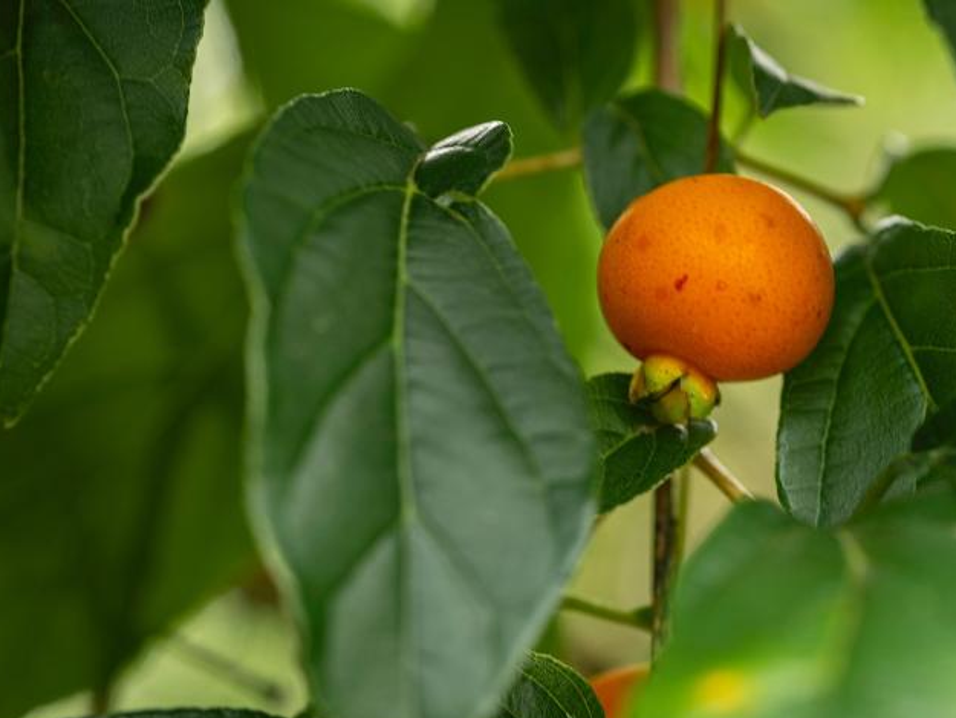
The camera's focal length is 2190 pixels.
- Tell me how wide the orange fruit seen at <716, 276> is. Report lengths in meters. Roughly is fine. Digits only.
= 0.05
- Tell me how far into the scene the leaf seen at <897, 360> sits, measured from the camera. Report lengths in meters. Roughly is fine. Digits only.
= 0.49
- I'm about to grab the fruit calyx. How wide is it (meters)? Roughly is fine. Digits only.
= 0.02
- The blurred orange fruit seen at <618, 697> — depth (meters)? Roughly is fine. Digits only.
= 0.49
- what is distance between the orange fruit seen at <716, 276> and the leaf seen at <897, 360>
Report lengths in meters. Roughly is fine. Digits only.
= 0.06
